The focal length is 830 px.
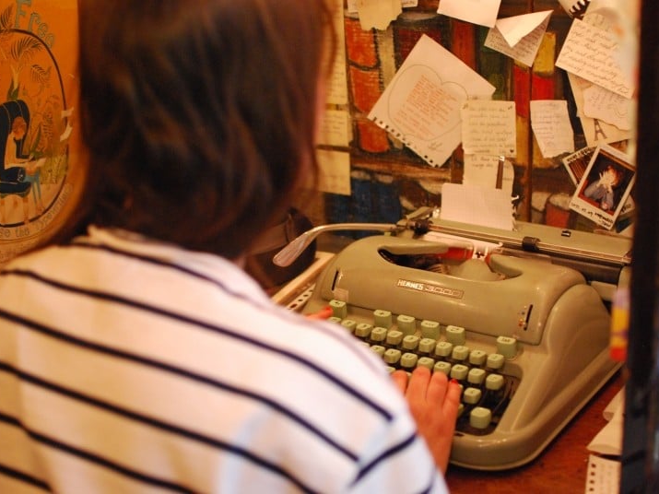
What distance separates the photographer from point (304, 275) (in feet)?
5.33

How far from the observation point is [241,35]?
63cm

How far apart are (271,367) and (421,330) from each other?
0.69 meters

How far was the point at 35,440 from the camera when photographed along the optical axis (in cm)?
69

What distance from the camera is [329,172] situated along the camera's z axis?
1830mm

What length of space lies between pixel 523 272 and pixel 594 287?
14 centimetres

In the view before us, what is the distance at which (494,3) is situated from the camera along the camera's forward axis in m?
1.50

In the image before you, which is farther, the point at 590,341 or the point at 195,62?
the point at 590,341

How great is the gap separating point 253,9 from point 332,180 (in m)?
1.20

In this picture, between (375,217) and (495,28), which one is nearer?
(495,28)

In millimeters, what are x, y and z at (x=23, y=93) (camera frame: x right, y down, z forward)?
(-561, -281, 1529)

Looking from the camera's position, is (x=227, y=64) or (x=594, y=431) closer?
(x=227, y=64)

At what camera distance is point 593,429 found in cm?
117

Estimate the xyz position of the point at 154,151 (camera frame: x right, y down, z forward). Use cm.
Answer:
(-14, -7, 65)

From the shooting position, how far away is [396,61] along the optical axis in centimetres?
166

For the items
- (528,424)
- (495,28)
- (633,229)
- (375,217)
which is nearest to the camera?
(633,229)

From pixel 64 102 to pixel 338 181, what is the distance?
0.59 metres

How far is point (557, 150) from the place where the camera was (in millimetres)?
1522

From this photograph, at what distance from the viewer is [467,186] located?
1552mm

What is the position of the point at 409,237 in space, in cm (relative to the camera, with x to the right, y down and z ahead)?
(15, -2, 152)

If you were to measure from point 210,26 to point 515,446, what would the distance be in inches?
27.3

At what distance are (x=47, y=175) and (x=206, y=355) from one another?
1115mm

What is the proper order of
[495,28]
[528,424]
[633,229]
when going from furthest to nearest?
[495,28] → [528,424] → [633,229]
